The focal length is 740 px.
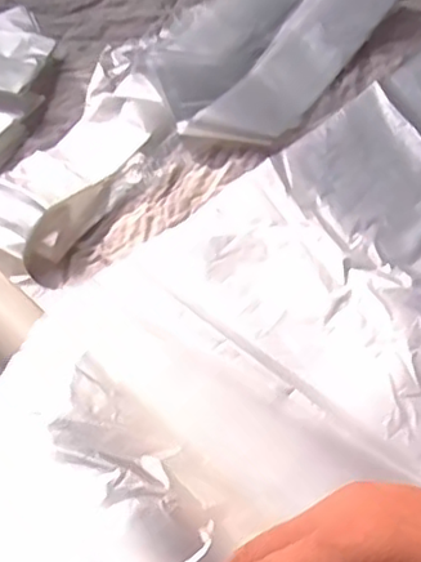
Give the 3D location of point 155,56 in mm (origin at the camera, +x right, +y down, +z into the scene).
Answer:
(-36, -147, 519)

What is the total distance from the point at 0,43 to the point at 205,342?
27.2cm

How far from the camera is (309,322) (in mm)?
418

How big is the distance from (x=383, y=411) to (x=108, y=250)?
18.9cm

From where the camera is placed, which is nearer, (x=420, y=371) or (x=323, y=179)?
(x=420, y=371)

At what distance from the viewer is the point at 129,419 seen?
0.337m

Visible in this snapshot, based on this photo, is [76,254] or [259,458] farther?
[76,254]

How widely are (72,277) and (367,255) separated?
6.83 inches

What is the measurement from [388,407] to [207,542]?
0.447 feet

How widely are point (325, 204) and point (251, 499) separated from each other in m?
0.193

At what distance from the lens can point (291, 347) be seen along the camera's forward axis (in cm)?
40.9

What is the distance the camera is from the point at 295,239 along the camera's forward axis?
44.7cm

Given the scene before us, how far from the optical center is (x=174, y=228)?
0.462m

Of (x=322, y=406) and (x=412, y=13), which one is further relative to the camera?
(x=412, y=13)

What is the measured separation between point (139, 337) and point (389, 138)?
0.679ft

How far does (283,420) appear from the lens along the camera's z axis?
1.244 feet

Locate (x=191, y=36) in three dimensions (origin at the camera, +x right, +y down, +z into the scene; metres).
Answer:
(-0.013, -0.164, 0.534)

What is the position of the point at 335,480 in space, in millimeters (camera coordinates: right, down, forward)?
(61, 98, 355)

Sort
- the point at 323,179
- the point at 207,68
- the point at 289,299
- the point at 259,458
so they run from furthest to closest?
the point at 207,68
the point at 323,179
the point at 289,299
the point at 259,458

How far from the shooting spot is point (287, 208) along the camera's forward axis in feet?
1.503

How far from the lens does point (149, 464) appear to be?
317 millimetres

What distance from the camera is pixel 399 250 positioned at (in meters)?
0.438

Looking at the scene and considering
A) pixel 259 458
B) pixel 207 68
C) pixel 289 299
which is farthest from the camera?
pixel 207 68
